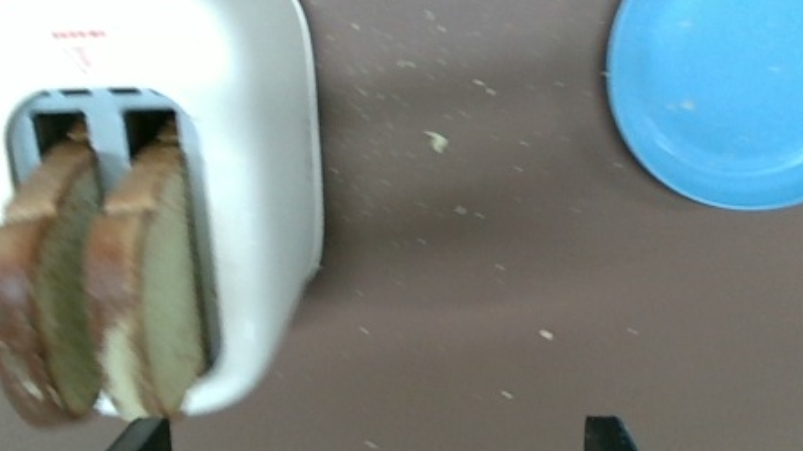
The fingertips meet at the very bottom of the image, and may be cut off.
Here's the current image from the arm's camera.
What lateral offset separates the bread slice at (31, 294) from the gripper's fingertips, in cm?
left by 13.6 centimeters

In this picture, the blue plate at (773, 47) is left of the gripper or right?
right

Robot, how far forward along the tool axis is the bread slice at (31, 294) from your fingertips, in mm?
95 millimeters

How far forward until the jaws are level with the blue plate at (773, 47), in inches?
11.6 inches

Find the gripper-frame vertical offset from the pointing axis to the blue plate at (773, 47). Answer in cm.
up by 11.5 centimeters

